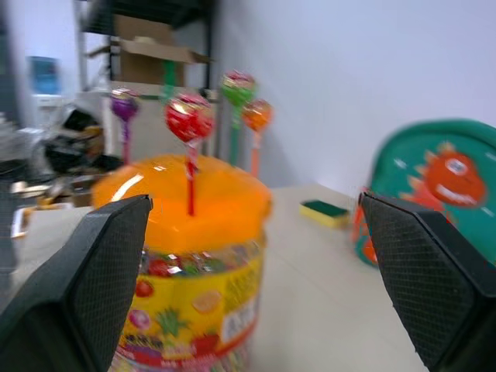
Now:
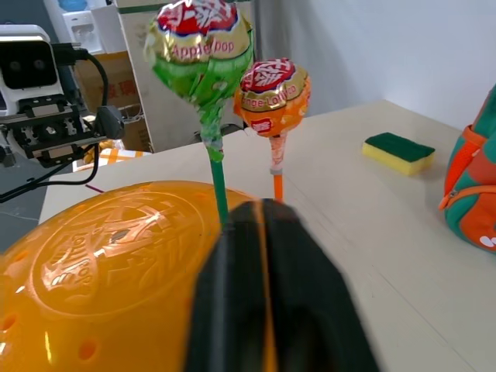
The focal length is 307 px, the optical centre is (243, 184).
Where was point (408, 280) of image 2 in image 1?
[330, 283]
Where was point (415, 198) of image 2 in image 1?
[336, 240]
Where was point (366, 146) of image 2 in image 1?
[301, 207]
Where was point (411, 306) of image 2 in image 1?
[332, 297]
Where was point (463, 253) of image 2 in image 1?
[367, 269]
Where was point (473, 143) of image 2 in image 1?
hidden
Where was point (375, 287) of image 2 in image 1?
[306, 287]
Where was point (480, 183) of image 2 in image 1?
hidden
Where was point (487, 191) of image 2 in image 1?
hidden
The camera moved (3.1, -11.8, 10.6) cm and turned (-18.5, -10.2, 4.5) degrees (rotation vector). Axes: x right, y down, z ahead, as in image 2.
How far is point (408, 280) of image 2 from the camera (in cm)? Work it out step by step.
Same point in image 1: (330, 283)
Lens distortion: small
Without the rotation = (330, 283) rotated by (18.5, 10.2, -4.5) degrees = (391, 174)
Shift in y = 174 − 280 = -106 px
Pixels from centre = 174 − 184 = -10 px
Depth = (focal length × move down − pixels from centre × move ahead) / shift = (307 × (-11.8) − (-10) × 10.6) / (-106) = (-3622.6 − (-106)) / (-106) = -3516.6 / (-106) = 33.2 cm
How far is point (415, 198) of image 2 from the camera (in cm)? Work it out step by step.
Same point in image 1: (336, 240)
Lens distortion: small
Without the rotation = (336, 240) rotated by (18.5, 10.2, -4.5) degrees = (400, 130)
Shift in y = 130 − 198 = -68 px
Pixels from centre = 130 − 184 = -54 px
Depth = (focal length × move down − pixels from centre × move ahead) / shift = (307 × (-11.8) − (-54) × 10.6) / (-68) = (-3622.6 − (-572.4)) / (-68) = -3050.2 / (-68) = 44.9 cm
